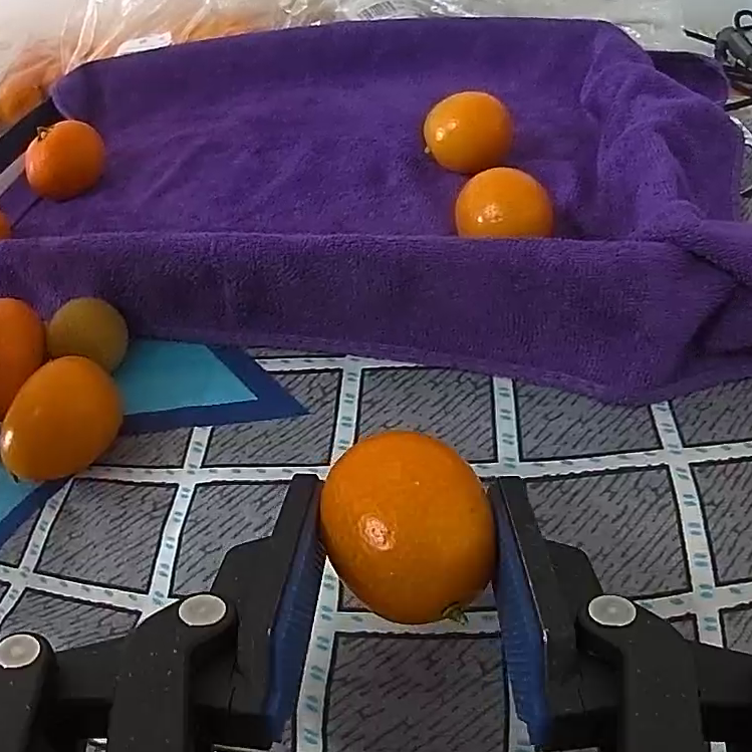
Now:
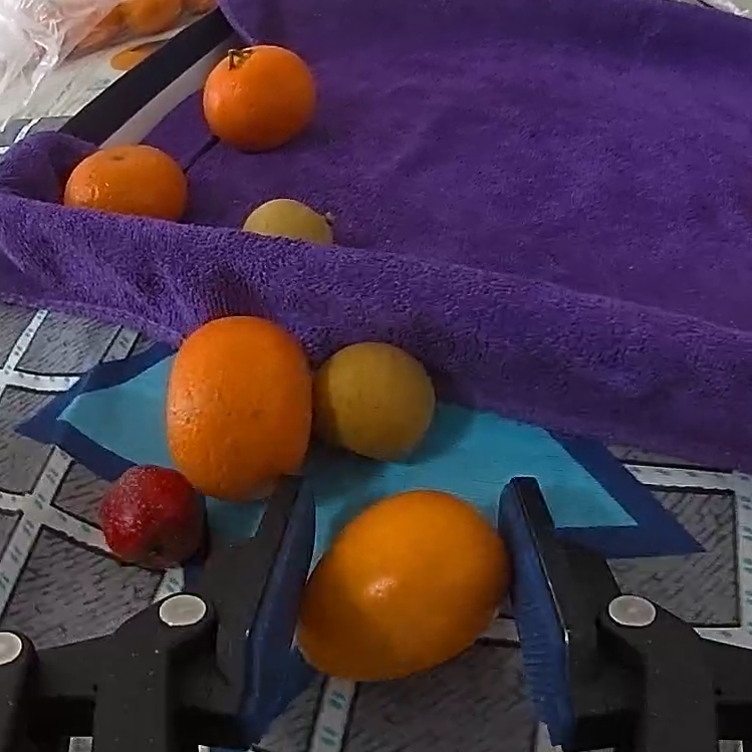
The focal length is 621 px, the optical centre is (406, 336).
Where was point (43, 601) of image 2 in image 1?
out of view
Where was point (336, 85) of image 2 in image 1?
[133, 144]
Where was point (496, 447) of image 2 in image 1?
[168, 361]
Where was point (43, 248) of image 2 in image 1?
out of view
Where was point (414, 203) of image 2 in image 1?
[156, 215]
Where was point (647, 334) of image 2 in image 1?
[224, 250]
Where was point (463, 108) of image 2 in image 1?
[213, 143]
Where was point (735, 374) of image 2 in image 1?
[294, 267]
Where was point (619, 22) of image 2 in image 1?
[352, 48]
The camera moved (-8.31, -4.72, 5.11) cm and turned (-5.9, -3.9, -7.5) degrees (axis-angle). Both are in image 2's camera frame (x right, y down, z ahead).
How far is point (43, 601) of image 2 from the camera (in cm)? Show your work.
Match in image 1: out of view, so can't triangulate
Depth by eye: about 11.7 cm
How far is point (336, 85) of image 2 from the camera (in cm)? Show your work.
Match in image 1: (133, 144)
Lens distortion: too large to triangulate
Depth by eye: about 25.1 cm
